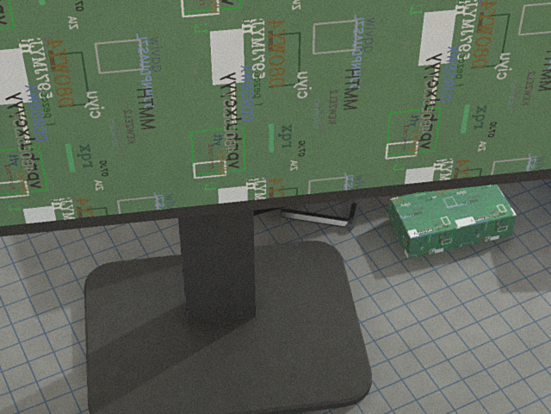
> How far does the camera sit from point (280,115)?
73.5 centimetres.
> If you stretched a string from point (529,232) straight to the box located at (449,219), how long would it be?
8.0 centimetres.
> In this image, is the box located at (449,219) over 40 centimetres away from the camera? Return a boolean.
True
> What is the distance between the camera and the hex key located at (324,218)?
97.9 centimetres.
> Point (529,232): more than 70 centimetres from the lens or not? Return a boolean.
True
